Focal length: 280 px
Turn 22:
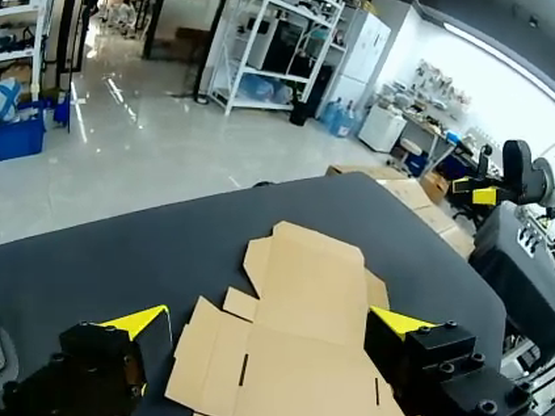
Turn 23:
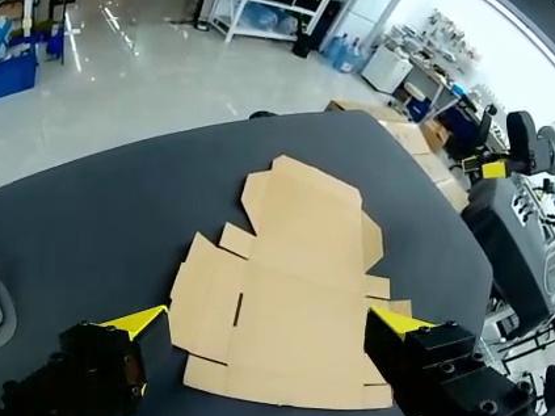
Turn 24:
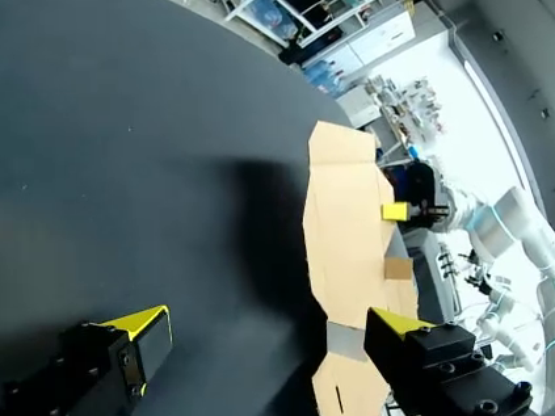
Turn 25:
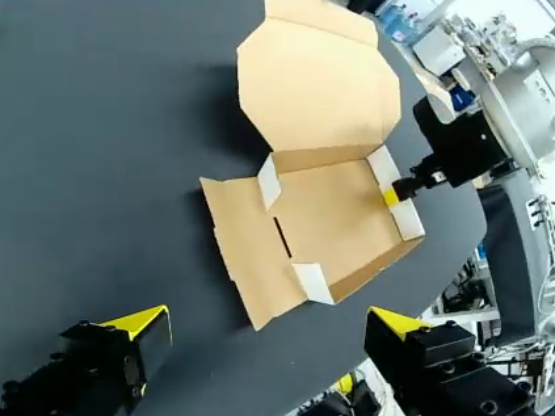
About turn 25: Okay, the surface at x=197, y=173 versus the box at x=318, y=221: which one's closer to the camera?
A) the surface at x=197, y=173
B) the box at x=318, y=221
A
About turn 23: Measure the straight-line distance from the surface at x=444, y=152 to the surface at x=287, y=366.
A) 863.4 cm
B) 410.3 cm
B
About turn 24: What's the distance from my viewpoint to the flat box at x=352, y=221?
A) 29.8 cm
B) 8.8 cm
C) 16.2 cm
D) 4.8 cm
A
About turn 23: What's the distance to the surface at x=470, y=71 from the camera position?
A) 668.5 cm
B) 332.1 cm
B
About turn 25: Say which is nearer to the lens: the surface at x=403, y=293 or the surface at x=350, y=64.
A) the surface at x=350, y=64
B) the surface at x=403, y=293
A
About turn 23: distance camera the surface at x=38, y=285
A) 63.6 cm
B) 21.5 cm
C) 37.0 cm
B
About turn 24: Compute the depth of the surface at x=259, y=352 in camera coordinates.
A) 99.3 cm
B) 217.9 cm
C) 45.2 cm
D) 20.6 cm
D
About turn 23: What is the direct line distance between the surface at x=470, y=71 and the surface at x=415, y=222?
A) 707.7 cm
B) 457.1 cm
B
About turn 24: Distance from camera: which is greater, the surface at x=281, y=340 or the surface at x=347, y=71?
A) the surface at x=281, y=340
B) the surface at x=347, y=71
B
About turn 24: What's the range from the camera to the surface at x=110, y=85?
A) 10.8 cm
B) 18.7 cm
B
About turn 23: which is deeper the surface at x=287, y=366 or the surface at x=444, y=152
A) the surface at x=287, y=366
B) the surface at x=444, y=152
B
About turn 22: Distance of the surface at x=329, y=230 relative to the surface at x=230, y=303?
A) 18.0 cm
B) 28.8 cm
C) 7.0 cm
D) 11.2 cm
B
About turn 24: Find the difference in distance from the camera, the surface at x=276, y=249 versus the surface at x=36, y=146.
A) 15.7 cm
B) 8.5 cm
A
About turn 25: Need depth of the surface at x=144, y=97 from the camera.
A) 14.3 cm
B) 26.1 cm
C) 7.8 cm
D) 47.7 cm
B
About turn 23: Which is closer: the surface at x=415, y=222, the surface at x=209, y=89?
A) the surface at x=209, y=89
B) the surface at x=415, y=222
B
